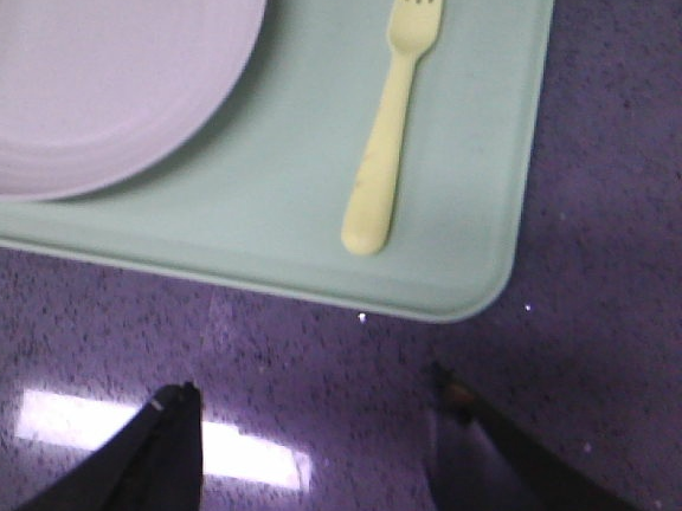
the plate at (88, 85) target offset from the fingertips:
left: 5 in, up: 2 in and forward: 9 in
the fork at (417, 12) L-R distance from jaws:
right: 2 in
axial distance tip to the fork at (417, 12):
9 in
gripper-frame up/down to the fork at (417, 12):
up: 3 in
